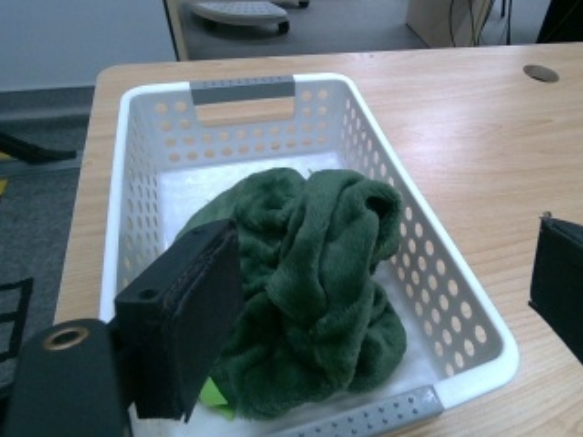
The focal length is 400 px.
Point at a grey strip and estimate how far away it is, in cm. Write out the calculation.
Position in the image: (214, 91)
Endpoints: (192, 94), (293, 84)
Span in the image = sqrt((293 - 192)^2 + (94 - 84)^2) = 101 px
True span ≈ 7.8 cm
Distance from the camera = focal length * true span / span in the image = 400 * 7.8 / 101 = 30.9 cm
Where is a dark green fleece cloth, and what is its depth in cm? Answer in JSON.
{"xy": [316, 345], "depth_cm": 17.9}
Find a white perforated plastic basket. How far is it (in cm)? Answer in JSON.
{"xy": [188, 150], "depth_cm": 32.5}
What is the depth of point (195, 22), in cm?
166.5
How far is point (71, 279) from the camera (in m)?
0.260
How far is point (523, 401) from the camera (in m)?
0.237
